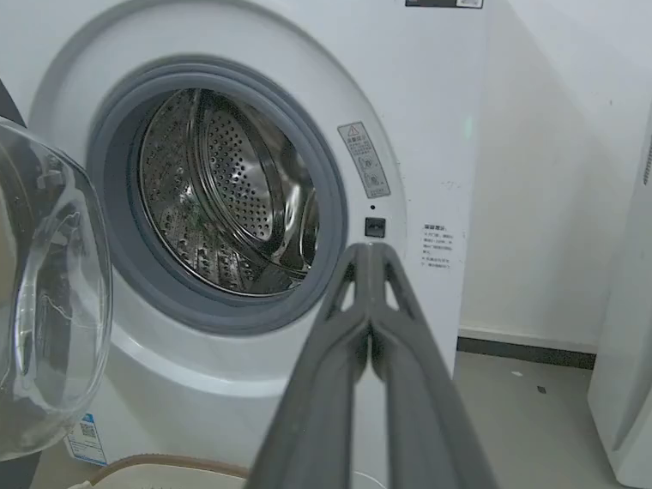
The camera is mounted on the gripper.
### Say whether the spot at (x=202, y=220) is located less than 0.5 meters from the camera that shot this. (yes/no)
no

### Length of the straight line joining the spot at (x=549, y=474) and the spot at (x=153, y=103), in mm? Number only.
836

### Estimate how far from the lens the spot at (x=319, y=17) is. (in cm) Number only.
38.2

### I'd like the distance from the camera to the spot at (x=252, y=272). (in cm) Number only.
88.8

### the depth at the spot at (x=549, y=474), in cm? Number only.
69.6

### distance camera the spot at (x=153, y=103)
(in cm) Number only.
50.7

